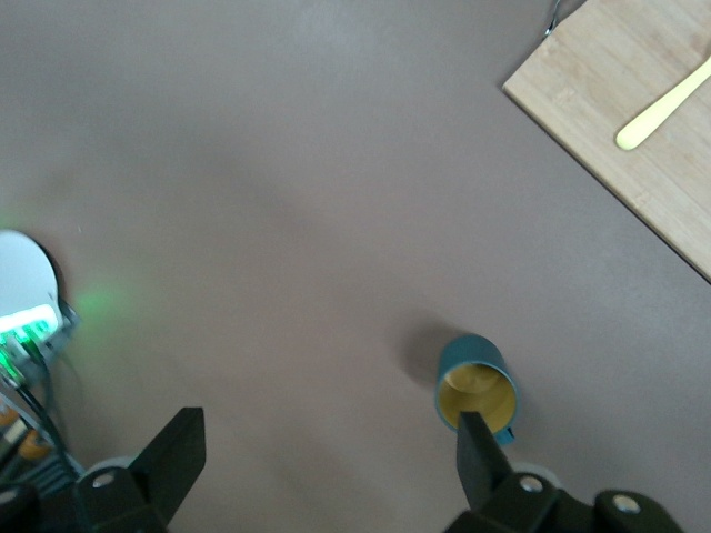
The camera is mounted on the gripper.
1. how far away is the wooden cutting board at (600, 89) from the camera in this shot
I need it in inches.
It's 17 in away.
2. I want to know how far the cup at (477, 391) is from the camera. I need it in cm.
The depth is 50 cm.
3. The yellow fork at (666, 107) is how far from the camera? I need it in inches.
I'd estimate 16 in.
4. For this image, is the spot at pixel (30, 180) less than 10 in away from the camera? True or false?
False.
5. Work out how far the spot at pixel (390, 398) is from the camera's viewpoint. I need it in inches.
22 in.
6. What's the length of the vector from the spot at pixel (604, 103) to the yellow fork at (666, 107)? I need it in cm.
Just about 5 cm.
